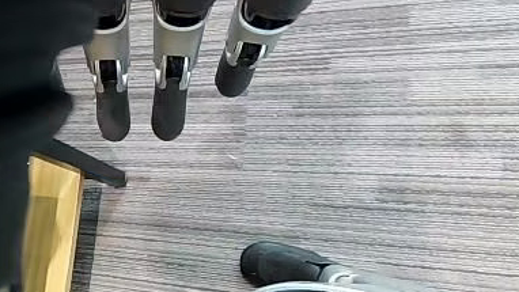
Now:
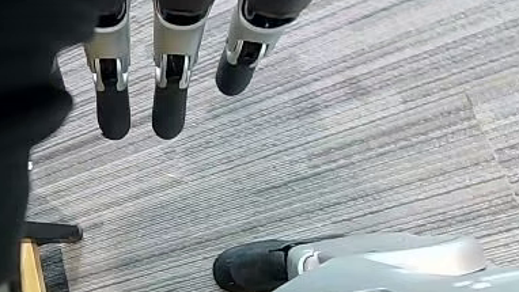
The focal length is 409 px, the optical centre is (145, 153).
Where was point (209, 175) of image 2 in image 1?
[271, 171]
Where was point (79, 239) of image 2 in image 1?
[122, 186]
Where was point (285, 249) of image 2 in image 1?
[323, 265]
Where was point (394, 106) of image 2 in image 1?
[491, 171]
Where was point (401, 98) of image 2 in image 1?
[501, 165]
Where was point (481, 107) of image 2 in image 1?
out of view
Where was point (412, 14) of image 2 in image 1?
out of view
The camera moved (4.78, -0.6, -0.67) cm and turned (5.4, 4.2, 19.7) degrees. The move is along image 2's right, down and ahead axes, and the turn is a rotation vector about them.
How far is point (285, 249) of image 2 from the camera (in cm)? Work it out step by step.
Match in image 1: (323, 265)
Lens distortion: small
Corrected for the turn = (323, 265) rotated by (-5.4, -4.2, -19.7) degrees = (326, 241)
Shift in x = 326 - 285 = 41 px
Pixels from centre = 326 - 145 = 181 px
Depth = (focal length × move right - pixels from centre × move ahead) / shift = (409 × 4.78 - 181 × (-0.67)) / 41 = (1955.02 - (-121.27)) / 41 = 2076.29 / 41 = 50.6 cm
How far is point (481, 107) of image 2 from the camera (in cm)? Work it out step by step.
Match in image 1: out of view, so can't triangulate
Depth ≈ 48.1 cm
